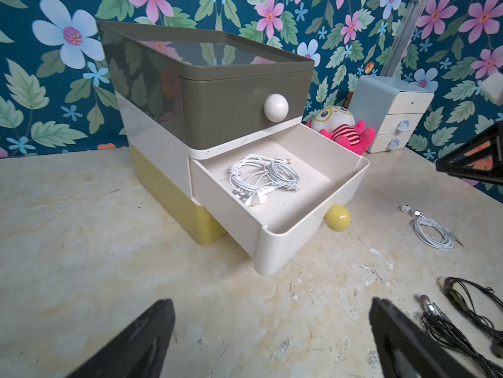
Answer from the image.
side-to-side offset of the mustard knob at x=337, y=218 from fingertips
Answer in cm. 6.5 to the right
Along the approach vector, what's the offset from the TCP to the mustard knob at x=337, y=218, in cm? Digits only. 12.5
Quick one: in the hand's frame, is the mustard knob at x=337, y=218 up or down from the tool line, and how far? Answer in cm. 3.9 down
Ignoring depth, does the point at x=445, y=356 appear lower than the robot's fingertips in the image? yes
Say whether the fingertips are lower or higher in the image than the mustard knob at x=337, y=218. lower
